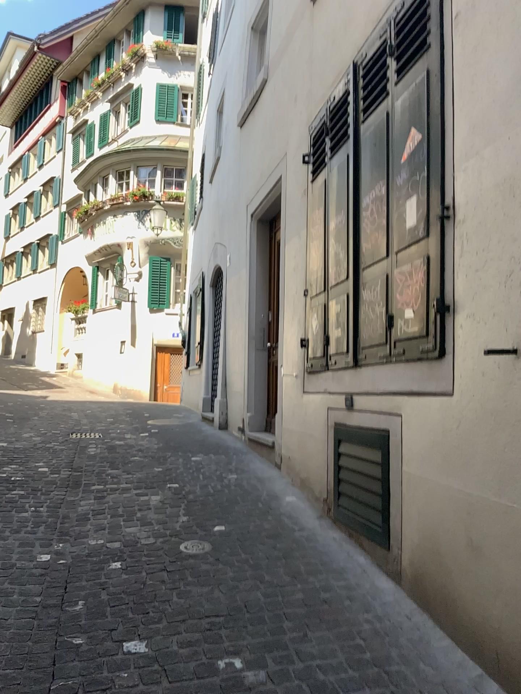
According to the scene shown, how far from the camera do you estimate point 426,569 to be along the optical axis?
8.85 feet

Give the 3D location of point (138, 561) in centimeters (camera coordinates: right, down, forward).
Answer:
(-69, 122, 327)

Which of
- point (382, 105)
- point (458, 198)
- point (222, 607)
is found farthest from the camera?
point (382, 105)

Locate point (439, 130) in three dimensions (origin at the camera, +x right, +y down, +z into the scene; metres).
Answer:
(0.83, -1.00, 2.71)

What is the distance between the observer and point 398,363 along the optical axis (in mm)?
3100

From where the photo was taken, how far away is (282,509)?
4.22 meters

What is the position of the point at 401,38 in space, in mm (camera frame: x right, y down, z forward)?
(774, -1699, 3213)

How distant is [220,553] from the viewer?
11.1 feet

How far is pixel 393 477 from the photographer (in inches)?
122

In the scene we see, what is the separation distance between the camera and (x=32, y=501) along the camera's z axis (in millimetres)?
4258

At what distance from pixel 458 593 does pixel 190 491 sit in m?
2.63

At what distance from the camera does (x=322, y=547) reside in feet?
11.4

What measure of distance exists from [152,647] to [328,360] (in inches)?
92.4

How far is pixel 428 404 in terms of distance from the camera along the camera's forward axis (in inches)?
108

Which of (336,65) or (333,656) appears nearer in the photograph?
(333,656)

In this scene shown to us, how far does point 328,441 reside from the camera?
4.06 m

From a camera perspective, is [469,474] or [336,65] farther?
[336,65]

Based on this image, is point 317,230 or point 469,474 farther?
point 317,230

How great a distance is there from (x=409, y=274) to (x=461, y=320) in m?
0.58

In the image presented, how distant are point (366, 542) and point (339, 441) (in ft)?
2.37

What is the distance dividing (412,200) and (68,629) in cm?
259

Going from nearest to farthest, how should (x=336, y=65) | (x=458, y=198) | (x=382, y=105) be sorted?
(x=458, y=198) → (x=382, y=105) → (x=336, y=65)

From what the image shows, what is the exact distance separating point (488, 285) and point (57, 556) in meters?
2.72
